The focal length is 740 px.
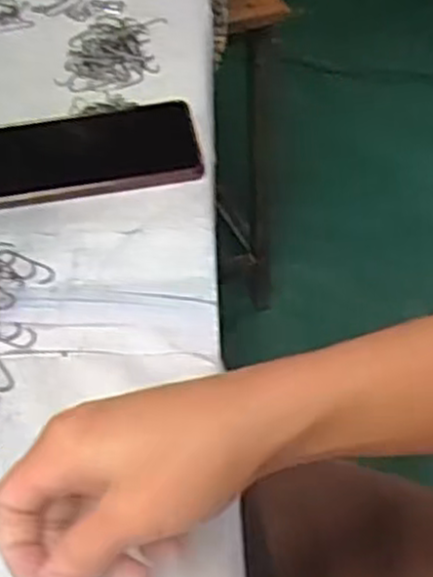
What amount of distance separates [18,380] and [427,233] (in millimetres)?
1445

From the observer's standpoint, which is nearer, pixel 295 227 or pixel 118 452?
pixel 118 452

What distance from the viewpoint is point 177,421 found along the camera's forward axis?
261 millimetres

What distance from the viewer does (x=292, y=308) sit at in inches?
59.04

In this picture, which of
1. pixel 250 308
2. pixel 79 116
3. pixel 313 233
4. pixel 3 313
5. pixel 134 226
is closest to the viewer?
pixel 3 313

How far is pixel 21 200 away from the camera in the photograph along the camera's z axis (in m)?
0.513

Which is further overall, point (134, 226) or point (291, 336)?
point (291, 336)

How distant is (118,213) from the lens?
0.510m

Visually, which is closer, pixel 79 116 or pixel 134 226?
pixel 134 226

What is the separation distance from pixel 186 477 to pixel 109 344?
0.187 meters

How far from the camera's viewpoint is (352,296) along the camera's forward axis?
159.3 cm

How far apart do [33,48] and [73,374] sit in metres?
0.363

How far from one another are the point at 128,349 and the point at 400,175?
1.582m

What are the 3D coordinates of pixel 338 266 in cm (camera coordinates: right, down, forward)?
(26.3, -4.7, 162.1)

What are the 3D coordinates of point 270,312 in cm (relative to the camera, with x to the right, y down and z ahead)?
(10.7, 5.0, 148.2)

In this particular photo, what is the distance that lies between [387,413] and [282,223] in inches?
50.95

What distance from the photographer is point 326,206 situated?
1713 millimetres

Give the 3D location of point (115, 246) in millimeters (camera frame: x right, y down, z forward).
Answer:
(-67, -27, 488)

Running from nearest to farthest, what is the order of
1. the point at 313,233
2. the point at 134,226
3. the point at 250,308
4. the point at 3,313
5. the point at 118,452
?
the point at 118,452 → the point at 3,313 → the point at 134,226 → the point at 250,308 → the point at 313,233

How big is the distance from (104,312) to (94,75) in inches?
10.60

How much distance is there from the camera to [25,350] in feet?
1.407

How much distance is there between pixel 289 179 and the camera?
5.494 ft

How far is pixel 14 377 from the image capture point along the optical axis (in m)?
0.416
